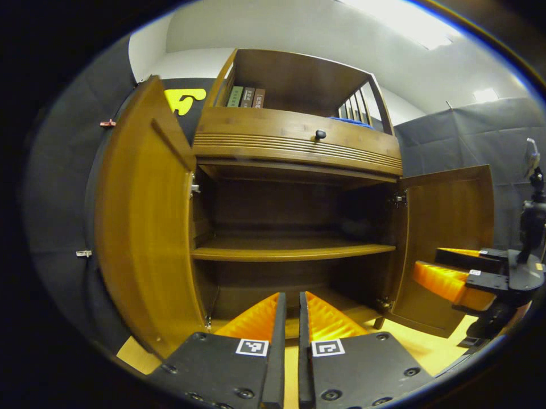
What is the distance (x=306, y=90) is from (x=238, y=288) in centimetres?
111.9

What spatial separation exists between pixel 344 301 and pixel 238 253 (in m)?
0.504

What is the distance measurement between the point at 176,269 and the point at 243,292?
0.554 m

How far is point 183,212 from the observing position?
309 mm

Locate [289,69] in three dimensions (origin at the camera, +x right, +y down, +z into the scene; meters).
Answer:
(0.049, -0.661, 0.572)

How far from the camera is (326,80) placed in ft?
2.058

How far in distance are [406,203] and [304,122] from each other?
0.369m

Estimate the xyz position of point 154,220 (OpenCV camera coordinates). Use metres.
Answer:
(-0.143, 0.021, 0.185)

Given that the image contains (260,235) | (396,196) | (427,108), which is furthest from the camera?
(427,108)

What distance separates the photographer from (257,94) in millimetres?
630

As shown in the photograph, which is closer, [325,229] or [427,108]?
[325,229]

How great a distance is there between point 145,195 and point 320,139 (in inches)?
15.29

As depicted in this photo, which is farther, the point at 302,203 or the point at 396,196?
the point at 302,203

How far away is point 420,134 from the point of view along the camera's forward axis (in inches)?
37.74

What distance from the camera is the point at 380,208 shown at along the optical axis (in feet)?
1.731

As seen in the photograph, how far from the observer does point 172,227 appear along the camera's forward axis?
247 millimetres

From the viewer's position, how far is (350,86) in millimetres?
634

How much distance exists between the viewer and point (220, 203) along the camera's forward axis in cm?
72.4

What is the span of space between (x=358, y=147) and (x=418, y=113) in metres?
2.677

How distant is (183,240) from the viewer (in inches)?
12.00

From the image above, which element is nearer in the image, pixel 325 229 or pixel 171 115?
pixel 171 115

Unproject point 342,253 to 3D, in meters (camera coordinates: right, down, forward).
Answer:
(0.172, 0.141, 0.418)

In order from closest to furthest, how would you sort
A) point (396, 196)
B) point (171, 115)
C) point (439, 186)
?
1. point (171, 115)
2. point (439, 186)
3. point (396, 196)
